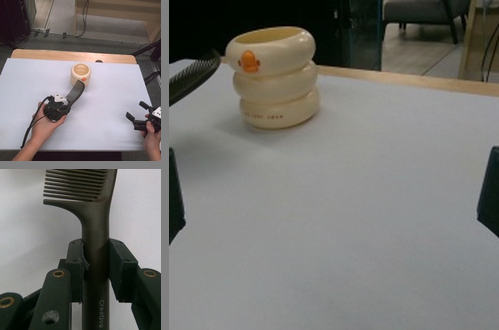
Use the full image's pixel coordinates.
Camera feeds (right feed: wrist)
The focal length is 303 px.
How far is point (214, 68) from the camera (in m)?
0.281
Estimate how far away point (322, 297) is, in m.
0.180
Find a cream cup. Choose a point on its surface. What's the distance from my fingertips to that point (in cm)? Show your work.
Where the fingertips would meet: at (332, 181), depth ~ 11.2 cm
Cream cup: at (274, 75), depth ~ 32.4 cm
Ahead = object depth - fingertip depth = 32.4 - 11.2 = 21.2 cm
Right of the fingertips ~ -4.6 cm
Down from the fingertips ~ -10.1 cm
Total distance = sqrt(ahead**2 + right**2 + down**2) = sqrt(21.2**2 + (-4.6)**2 + (-10.1)**2) = 23.9 cm
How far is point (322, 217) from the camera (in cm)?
23.6
